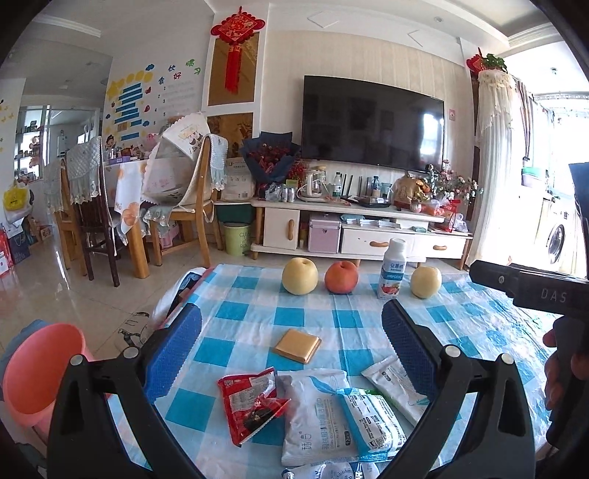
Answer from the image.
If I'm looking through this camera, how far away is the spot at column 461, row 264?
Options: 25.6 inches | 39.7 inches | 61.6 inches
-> 61.6 inches
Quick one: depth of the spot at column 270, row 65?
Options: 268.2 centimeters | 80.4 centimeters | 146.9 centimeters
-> 146.9 centimeters
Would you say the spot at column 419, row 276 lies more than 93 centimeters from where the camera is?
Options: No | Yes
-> No
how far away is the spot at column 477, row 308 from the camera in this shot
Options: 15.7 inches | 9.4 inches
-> 15.7 inches
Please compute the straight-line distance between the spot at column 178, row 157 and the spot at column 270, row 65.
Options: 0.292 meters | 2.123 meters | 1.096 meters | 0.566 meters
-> 1.096 meters
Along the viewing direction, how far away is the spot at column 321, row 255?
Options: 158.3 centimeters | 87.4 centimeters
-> 158.3 centimeters
